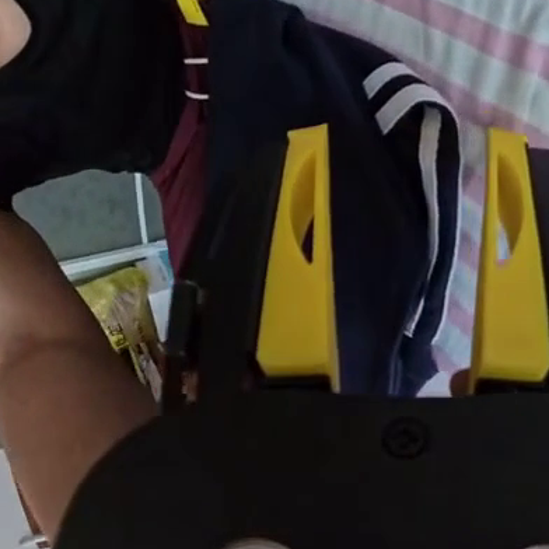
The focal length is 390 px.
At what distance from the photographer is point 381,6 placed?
0.642 feet

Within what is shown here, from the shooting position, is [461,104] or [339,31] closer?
[461,104]

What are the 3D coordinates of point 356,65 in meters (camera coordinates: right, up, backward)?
(0.046, 0.128, -0.215)

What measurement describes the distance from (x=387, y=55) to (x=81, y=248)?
2392 millimetres

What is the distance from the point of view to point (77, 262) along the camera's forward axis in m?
2.288

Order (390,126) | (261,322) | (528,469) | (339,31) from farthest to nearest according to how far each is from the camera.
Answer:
(339,31), (390,126), (261,322), (528,469)

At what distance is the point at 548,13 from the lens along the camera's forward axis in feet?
0.371

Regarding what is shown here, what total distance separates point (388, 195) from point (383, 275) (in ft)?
0.157

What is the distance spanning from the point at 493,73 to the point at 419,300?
0.131m

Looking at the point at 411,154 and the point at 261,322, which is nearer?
the point at 261,322

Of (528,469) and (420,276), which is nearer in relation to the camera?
(528,469)

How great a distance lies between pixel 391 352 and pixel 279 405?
0.190m

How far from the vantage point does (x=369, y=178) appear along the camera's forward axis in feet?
0.691

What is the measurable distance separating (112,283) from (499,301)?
94.91 inches

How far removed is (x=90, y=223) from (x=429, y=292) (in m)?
2.301

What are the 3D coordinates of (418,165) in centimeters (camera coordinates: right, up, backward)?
(7.7, 5.7, -19.6)

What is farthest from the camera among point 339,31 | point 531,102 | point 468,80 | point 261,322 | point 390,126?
point 339,31

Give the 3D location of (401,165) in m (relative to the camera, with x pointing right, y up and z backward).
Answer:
(0.069, 0.059, -0.204)

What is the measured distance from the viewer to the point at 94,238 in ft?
7.472

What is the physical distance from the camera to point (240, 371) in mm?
73

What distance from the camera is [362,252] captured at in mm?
230

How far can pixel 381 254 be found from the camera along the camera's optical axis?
220 mm

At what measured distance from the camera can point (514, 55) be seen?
0.448 ft
